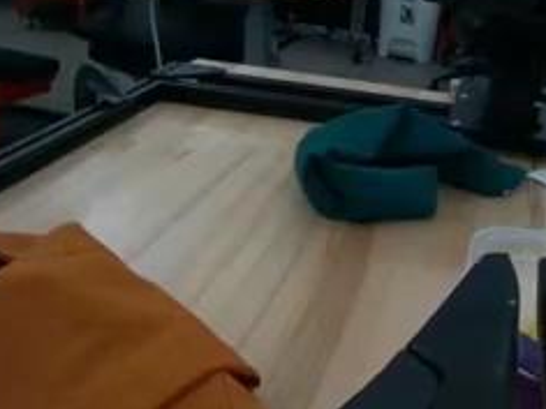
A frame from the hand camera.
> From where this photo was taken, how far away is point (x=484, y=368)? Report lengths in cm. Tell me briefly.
Looking through the camera, point (x=484, y=368) is about 7 cm away.
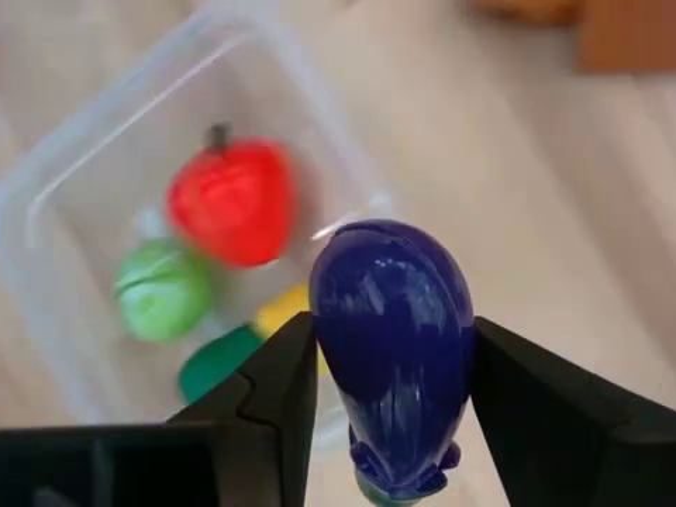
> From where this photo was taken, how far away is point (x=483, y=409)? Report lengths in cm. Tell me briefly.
Looking through the camera, point (x=483, y=409) is about 10 cm away.
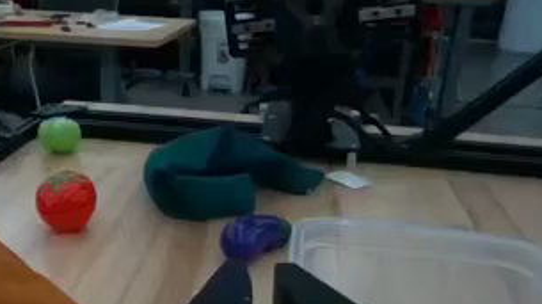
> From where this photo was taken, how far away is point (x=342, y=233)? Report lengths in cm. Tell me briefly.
Looking through the camera, point (x=342, y=233) is about 41 cm away.
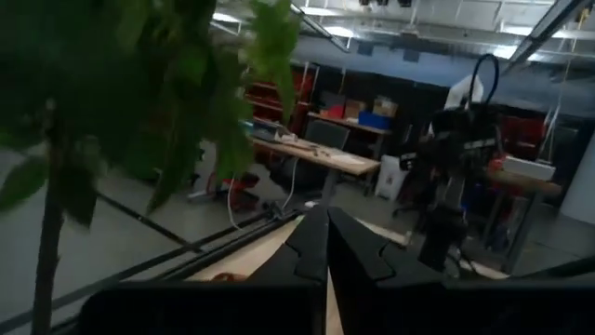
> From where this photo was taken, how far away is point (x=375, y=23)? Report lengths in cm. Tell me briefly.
Looking through the camera, point (x=375, y=23) is about 474 cm away.
